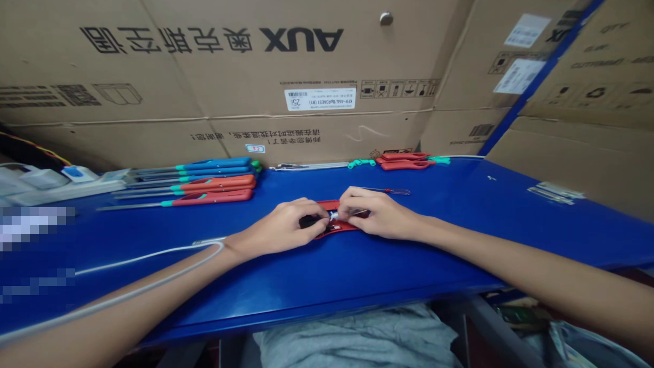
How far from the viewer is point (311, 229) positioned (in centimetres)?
22.5

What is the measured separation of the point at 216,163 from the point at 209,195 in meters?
0.093

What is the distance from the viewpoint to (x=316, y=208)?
9.60 inches

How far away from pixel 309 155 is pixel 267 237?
0.323 m

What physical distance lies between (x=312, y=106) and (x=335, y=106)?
48mm

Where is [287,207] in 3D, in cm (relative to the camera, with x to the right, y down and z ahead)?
(-5.1, 4.1, 22.2)

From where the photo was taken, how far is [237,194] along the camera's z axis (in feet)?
1.112

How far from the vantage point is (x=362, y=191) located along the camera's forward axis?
0.797 ft

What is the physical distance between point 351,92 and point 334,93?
0.037 m

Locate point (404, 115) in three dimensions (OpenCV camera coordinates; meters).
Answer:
(0.183, -0.213, 0.400)

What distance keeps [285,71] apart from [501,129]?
0.578m

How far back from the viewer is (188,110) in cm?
34.7

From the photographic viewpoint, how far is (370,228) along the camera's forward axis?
22.3 centimetres

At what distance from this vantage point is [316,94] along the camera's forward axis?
344 millimetres

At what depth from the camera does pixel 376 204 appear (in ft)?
0.686

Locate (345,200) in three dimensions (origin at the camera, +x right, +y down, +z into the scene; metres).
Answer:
(0.026, 0.029, 0.226)

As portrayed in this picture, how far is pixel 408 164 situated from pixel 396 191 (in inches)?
6.01

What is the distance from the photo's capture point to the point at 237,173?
1.273 feet
